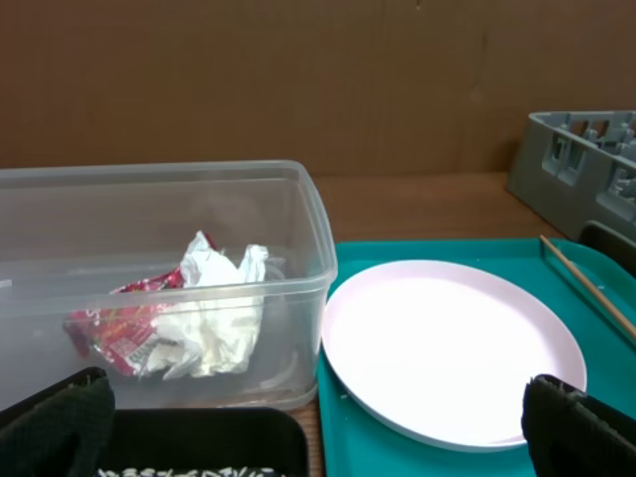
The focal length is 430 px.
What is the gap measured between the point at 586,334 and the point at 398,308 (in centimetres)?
15.3

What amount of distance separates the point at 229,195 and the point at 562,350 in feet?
0.953

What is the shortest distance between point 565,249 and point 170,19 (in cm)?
50.1

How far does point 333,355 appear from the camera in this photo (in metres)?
0.297

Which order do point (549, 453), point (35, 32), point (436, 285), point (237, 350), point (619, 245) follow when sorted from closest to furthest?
point (549, 453), point (237, 350), point (436, 285), point (619, 245), point (35, 32)

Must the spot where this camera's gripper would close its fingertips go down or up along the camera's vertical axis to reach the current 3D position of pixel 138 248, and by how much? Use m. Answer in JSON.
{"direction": "up", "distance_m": 0.025}

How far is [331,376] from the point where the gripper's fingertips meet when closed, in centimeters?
20.7

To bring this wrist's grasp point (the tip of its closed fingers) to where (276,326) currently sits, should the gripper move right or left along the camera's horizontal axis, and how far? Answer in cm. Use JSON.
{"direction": "left", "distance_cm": 2.4}

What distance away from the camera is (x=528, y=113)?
1.999 ft

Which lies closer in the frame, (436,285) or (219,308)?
(219,308)

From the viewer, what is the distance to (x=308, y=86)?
55.0cm

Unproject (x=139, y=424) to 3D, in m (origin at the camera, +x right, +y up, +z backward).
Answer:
(-0.094, -0.098, -0.226)

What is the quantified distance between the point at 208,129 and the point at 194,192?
0.216 m

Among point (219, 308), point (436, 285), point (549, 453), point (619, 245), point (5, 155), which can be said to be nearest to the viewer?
point (549, 453)

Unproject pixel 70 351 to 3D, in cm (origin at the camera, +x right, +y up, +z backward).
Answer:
(-12.9, -5.9, -22.4)

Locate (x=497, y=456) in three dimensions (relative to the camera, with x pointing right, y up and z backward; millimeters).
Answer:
(108, -131, -255)

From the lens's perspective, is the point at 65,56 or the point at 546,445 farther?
the point at 65,56

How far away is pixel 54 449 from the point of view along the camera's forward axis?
76 mm

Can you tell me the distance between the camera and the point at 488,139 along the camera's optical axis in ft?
2.038

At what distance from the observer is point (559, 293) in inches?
15.35

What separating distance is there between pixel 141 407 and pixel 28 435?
0.214m

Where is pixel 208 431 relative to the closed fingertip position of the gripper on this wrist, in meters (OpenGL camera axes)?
(-0.058, -0.069, -0.134)

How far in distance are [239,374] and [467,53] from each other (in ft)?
1.620

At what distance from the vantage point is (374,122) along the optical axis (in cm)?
58.5

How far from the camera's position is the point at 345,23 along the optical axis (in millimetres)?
517

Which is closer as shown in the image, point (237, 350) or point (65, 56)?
point (237, 350)

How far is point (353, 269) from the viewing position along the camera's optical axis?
1.348 ft
